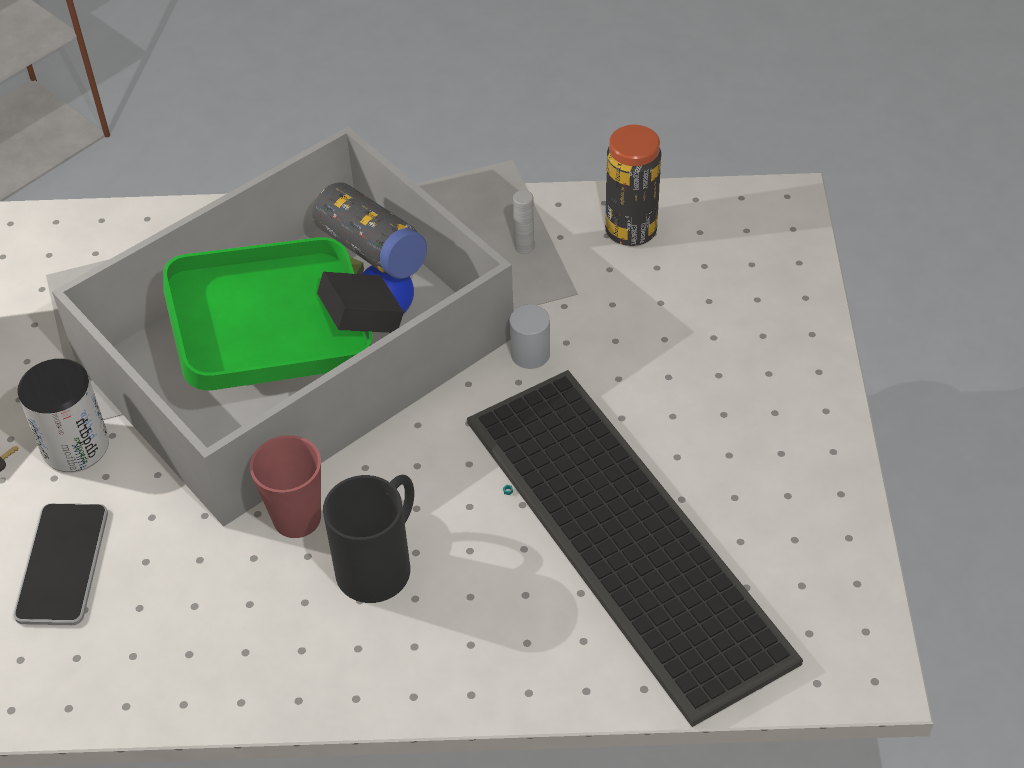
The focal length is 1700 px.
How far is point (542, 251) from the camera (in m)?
2.026
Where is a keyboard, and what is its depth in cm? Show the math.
Position in the image: (635, 548)
Opposite edges: (583, 579), (679, 508)
Size in the image = sqrt((679 - 583)**2 + (579 - 508)**2) = 119 px
Real size ~ 12.9 cm
Depth = focal length * real size / size in the image = 1700 * 12.9 / 119 = 184.3 cm
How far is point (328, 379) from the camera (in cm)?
175.1
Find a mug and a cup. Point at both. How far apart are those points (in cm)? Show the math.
Mug: at (376, 555), depth ~ 165.7 cm
Cup: at (286, 472), depth ~ 177.0 cm
Offset across the image ~ 12.7 cm
Depth offset = 177.0 - 165.7 = 11.3 cm
Total distance = sqrt(offset across the image**2 + depth offset**2) = sqrt(12.7**2 + 11.3**2) = 17.0 cm
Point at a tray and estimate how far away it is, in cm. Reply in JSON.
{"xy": [257, 313], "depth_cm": 184.6}
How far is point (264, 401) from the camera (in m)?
1.886
